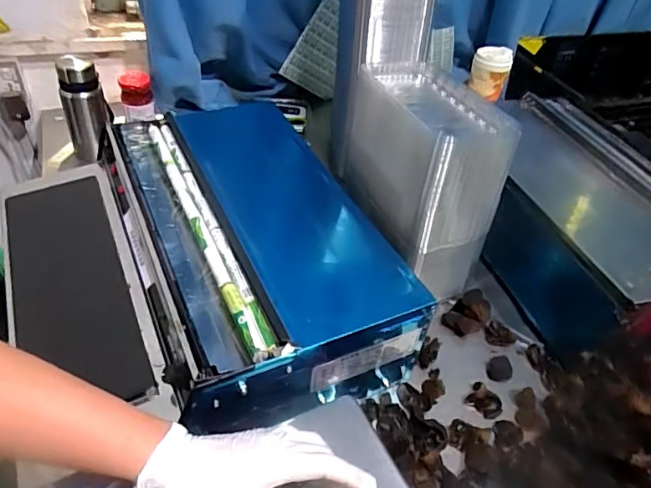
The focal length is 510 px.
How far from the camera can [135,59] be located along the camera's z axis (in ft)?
3.651

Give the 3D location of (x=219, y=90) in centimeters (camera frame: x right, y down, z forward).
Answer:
(-25.1, -36.4, 120.6)

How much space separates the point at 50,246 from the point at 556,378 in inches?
36.72

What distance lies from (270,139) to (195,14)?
1.448 ft

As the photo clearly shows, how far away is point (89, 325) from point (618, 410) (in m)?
1.005

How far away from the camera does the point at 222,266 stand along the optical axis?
589mm

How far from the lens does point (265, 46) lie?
3.835ft

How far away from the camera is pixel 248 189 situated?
803 millimetres

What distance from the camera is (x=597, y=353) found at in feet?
2.246

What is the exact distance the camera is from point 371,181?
29.12 inches

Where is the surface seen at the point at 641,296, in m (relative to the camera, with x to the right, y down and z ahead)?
(0.368, 0.061, 0.591)

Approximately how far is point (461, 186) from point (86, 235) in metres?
0.738

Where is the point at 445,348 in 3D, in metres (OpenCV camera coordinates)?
(0.168, 0.147, 0.709)

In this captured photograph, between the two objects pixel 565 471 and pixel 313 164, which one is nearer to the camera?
pixel 565 471

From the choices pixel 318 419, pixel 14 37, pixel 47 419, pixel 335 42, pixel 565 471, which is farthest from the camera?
pixel 335 42

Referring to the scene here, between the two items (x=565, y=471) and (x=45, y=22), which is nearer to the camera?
(x=565, y=471)

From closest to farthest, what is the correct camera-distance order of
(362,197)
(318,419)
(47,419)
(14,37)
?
(47,419) → (318,419) → (362,197) → (14,37)

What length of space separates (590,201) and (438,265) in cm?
25.2

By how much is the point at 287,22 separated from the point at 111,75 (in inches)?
16.05

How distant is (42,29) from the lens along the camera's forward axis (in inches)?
41.76

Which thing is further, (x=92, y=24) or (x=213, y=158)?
(x=92, y=24)

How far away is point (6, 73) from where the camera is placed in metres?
1.025

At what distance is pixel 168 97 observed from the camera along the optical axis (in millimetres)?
1078
